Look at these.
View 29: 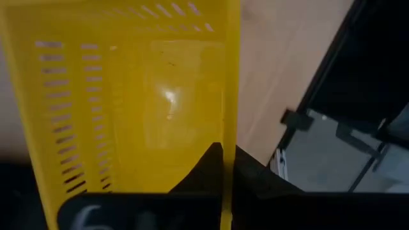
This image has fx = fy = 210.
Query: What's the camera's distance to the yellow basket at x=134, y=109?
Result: Around 22.6 cm
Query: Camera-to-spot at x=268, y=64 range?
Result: Around 30.3 cm
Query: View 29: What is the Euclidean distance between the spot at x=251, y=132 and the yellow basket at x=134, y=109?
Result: Around 19.6 cm
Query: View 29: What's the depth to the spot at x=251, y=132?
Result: Around 34.3 cm
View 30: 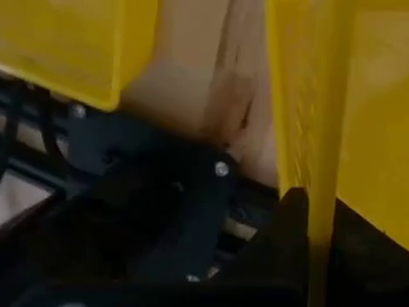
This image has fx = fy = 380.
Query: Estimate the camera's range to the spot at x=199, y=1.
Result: Around 23.7 cm
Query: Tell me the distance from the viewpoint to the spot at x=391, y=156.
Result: Around 20.4 cm
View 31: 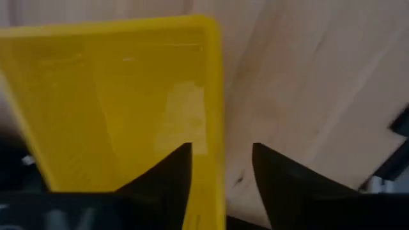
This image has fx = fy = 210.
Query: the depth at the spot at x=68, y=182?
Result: Around 15.2 cm
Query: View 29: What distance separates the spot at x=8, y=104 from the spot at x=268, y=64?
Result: Around 32.4 cm
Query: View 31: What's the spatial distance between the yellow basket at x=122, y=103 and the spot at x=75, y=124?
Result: Around 4.1 cm
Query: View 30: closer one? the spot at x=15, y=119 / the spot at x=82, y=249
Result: The spot at x=82, y=249
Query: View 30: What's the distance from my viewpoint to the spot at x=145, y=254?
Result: Around 24.3 cm
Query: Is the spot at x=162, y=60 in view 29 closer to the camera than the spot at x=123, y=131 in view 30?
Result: Yes
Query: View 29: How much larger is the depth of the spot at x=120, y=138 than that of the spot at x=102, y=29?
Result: Around 4.9 cm
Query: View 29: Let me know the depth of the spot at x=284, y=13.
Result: Around 27.9 cm
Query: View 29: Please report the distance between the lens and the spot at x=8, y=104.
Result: Around 22.3 cm
